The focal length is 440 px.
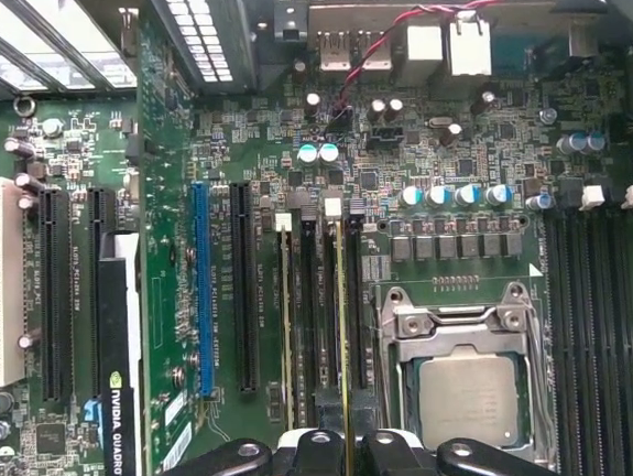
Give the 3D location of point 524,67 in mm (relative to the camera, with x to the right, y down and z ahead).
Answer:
(99, -81, 206)

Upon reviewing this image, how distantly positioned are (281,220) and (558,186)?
12.8cm

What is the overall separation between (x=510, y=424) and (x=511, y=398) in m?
0.012

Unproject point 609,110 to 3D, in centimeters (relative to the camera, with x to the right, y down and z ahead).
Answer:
(14.1, -6.1, 20.8)

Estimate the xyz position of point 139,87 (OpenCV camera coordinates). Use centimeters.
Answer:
(-5.2, -4.4, 12.8)

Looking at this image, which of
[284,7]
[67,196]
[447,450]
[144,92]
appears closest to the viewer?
[447,450]

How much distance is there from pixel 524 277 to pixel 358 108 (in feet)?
0.359

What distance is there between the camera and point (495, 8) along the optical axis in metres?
0.172

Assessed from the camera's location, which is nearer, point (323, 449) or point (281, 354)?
point (323, 449)

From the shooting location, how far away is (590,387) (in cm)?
19.9

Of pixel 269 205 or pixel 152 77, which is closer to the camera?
pixel 152 77

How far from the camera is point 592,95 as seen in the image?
0.683ft

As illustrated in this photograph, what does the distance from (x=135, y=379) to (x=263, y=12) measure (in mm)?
138

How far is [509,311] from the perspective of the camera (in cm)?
19.5

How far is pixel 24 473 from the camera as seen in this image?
0.186m

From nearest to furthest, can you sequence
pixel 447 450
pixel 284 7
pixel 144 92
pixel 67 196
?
pixel 447 450 → pixel 144 92 → pixel 284 7 → pixel 67 196

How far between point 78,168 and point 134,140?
3.03 inches

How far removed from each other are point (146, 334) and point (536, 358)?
0.167 metres

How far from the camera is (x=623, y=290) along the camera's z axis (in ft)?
0.667

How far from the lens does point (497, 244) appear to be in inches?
7.71

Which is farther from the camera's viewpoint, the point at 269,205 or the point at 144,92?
the point at 269,205

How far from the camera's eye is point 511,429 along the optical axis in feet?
0.627

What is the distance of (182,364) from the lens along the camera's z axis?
0.154 m
